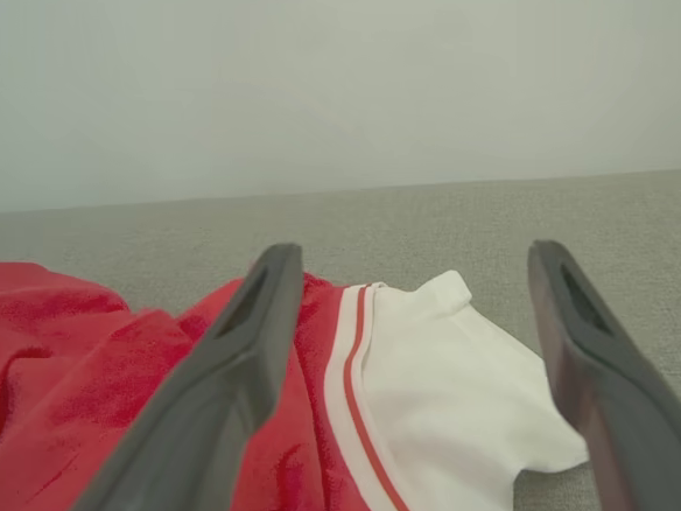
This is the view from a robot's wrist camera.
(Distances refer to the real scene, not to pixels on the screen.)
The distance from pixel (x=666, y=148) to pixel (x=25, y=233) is 58.1 centimetres.
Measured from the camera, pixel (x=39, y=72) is 62.8 centimetres away.
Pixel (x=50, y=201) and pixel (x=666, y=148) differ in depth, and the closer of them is pixel (x=666, y=148).
